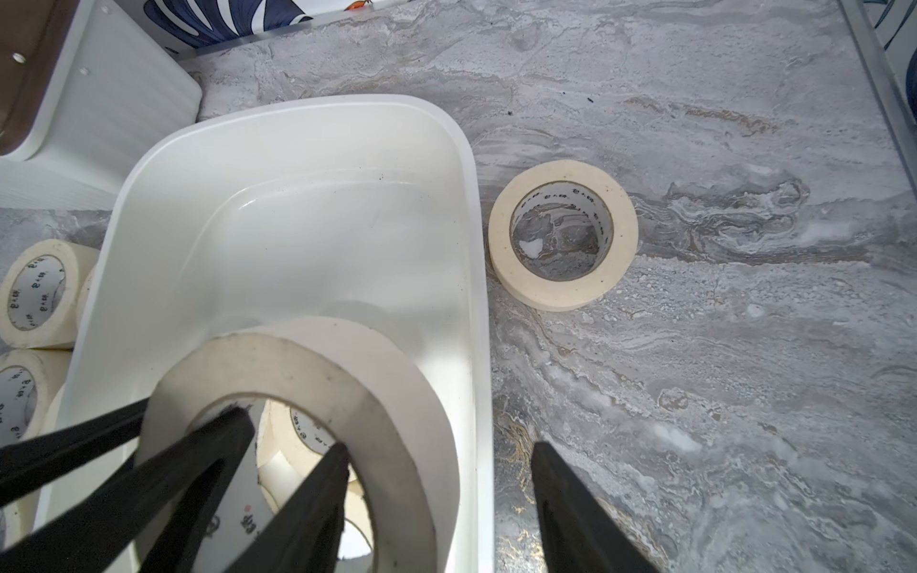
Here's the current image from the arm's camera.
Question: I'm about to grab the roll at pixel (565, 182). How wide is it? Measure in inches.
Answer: roughly 4.8 inches

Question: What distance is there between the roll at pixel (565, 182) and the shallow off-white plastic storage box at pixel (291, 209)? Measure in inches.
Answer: roughly 11.2 inches

